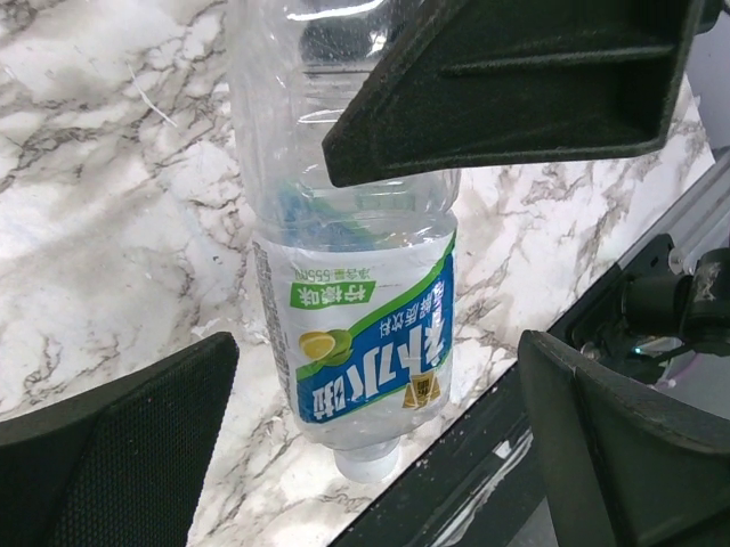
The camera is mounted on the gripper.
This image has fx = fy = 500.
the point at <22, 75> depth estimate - 27.4 cm.
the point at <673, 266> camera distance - 53.5 cm.
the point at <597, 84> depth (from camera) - 11.3 cm.
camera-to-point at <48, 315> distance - 27.6 cm.
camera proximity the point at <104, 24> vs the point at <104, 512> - The point at <104, 512>.
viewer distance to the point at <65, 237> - 28.1 cm.
